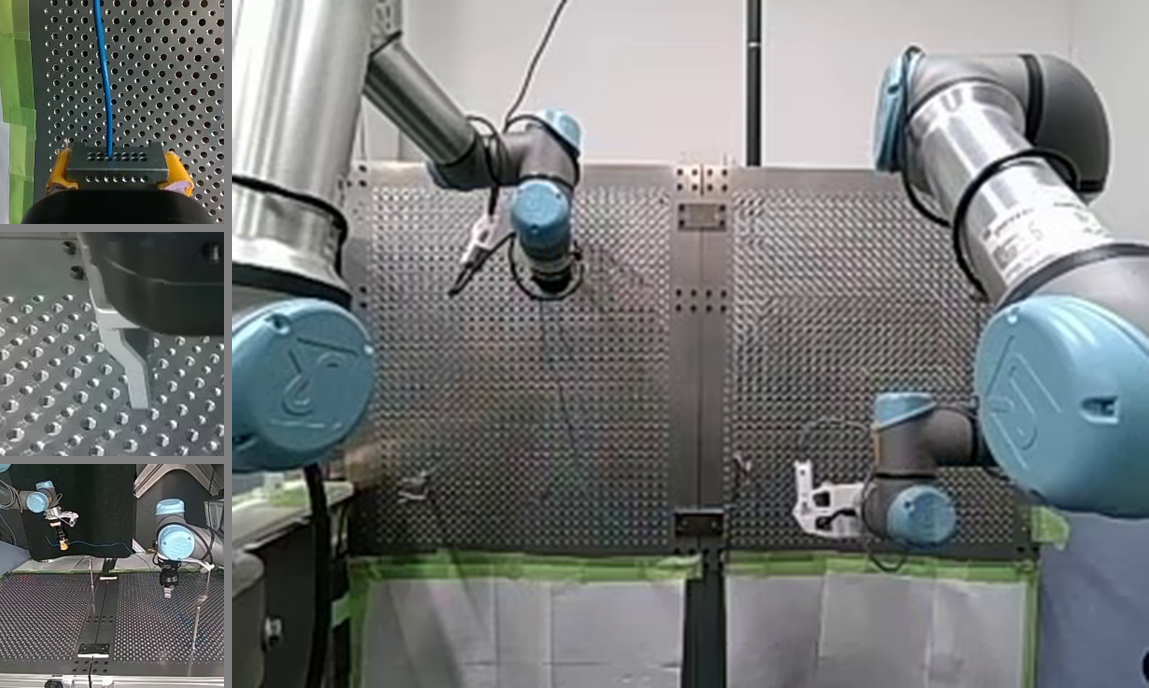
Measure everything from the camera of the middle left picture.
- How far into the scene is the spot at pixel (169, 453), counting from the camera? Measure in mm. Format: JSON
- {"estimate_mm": 289}
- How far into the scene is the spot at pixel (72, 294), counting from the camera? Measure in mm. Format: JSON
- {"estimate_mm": 374}
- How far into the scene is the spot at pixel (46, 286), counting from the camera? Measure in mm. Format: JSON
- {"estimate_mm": 376}
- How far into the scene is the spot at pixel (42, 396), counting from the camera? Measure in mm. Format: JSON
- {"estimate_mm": 308}
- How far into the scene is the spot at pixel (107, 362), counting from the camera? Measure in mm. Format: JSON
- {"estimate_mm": 333}
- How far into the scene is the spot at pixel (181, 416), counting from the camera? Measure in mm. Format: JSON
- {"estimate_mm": 309}
